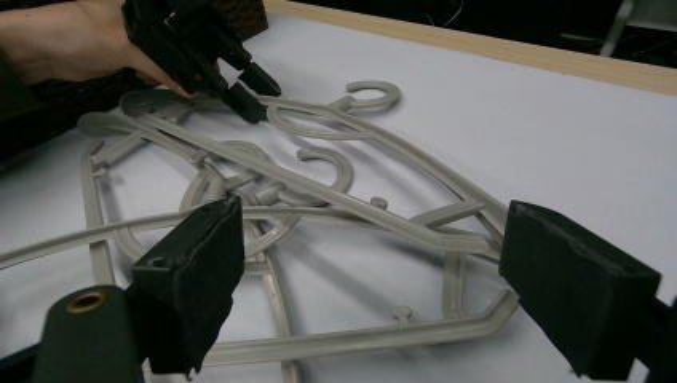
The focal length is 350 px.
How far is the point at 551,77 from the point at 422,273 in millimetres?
257

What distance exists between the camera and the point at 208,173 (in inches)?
11.39

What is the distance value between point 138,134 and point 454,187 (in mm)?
301

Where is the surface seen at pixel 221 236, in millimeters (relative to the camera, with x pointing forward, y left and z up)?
(79, 27, -10)

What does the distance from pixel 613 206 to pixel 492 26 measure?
1.490m

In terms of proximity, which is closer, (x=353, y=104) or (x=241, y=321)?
(x=241, y=321)

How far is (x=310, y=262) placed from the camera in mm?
226

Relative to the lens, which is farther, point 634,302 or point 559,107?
point 559,107

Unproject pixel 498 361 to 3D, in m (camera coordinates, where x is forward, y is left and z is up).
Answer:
(0.171, -0.080, -0.084)

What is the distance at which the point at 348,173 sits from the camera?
275 mm

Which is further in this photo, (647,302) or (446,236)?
(446,236)

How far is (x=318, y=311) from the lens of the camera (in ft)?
0.660

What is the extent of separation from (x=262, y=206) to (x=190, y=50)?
0.153 meters

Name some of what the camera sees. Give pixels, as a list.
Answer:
- hangers (320, 192)

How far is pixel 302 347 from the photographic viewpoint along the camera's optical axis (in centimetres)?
18.1

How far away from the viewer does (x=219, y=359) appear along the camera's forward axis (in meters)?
0.185

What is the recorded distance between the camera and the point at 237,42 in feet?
1.102

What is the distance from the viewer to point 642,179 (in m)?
0.237
